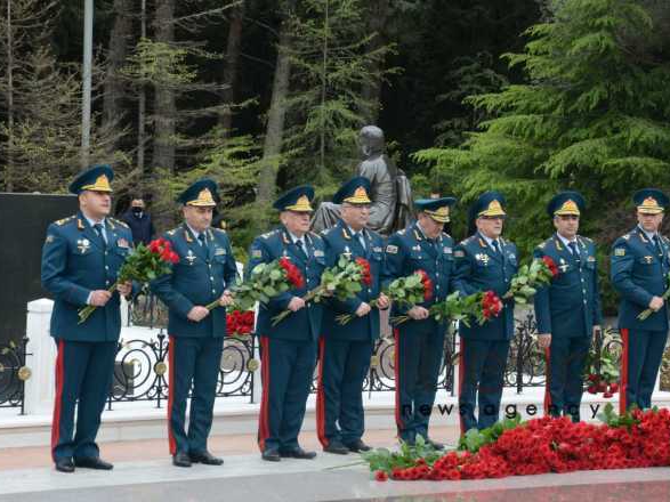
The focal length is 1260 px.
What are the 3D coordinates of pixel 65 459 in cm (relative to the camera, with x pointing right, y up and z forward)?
(-189, -146, 885)

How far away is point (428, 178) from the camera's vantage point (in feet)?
110

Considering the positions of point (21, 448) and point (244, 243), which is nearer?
point (21, 448)

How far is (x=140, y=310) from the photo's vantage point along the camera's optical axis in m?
20.2

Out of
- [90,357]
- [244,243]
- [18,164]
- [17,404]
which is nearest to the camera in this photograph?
[90,357]

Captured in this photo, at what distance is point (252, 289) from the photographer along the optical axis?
9.14m

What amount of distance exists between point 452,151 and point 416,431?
19.8 m

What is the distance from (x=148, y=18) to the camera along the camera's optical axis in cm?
3360

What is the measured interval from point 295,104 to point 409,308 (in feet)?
78.9

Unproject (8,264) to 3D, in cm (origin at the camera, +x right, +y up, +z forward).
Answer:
(-324, -13, 1256)

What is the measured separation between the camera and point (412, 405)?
10.2 m

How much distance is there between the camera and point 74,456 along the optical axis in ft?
29.6

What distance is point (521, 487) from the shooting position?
27.2 feet

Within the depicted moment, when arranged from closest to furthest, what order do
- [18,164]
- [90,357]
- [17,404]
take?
[90,357]
[17,404]
[18,164]

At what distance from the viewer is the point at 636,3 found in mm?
26811

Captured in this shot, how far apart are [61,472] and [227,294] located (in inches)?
67.4

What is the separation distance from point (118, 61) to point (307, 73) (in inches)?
201

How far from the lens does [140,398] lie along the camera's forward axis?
37.5ft

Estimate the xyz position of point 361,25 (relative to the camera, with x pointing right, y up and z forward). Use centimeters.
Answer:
(68, 588, 3290)

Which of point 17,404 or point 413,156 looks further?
point 413,156

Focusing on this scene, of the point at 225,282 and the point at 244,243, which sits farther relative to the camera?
the point at 244,243

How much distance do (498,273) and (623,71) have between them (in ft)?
58.6

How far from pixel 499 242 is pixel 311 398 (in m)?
2.60
